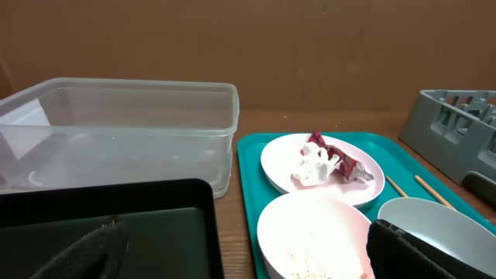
To grab the round white plate at pixel (359, 192), do I steer left or right? -> right
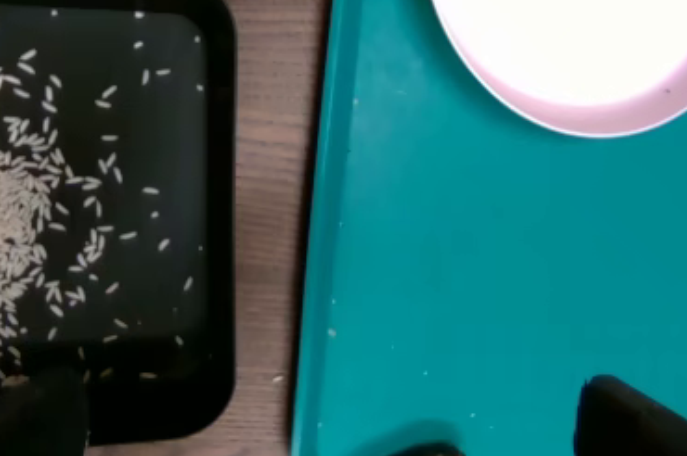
To grab the teal tray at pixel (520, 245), do I steer left or right? -> right
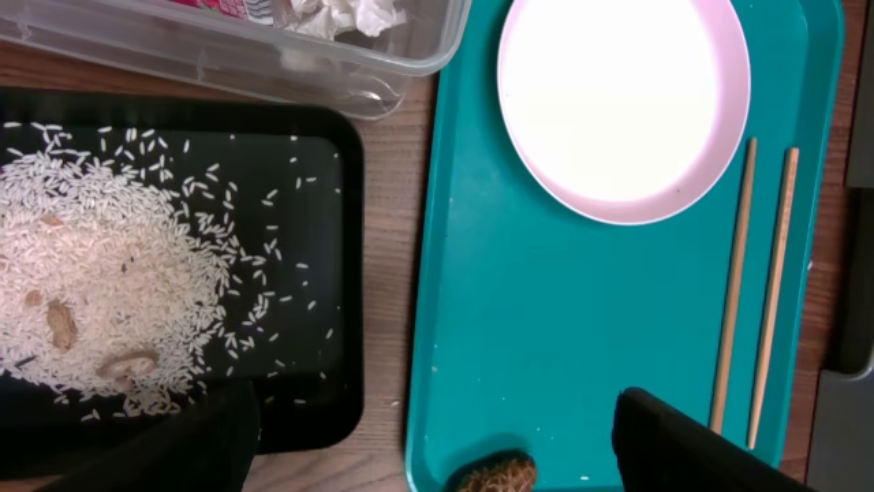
To grab the brown food scrap at pixel (59, 319), do I steer left or right? -> left
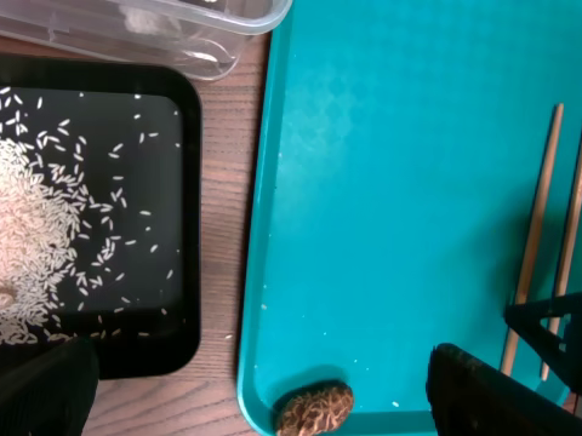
To grab the teal tray at pixel (417, 86), do I steer left or right? -> right
